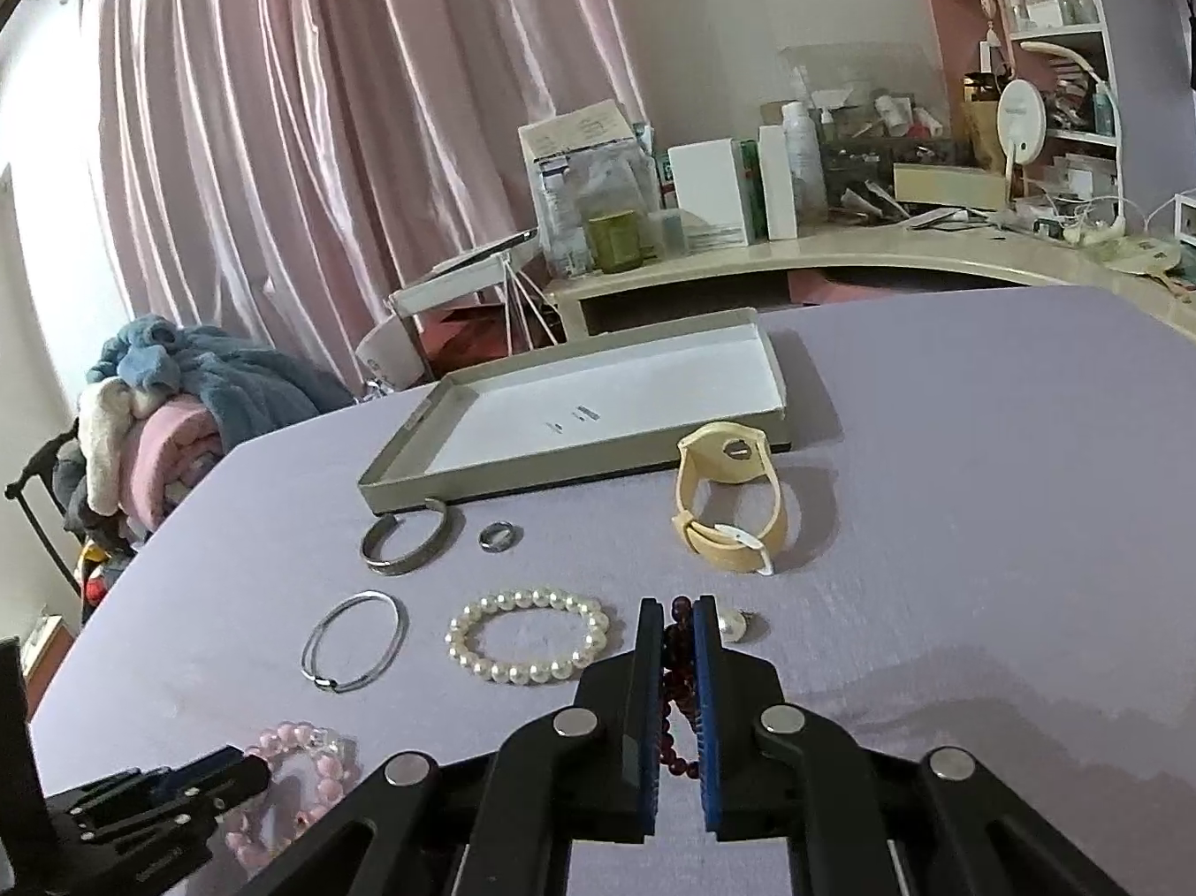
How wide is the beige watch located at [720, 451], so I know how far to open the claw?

6 cm

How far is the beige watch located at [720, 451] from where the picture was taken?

28 cm

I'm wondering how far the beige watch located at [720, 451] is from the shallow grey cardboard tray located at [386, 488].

23 cm

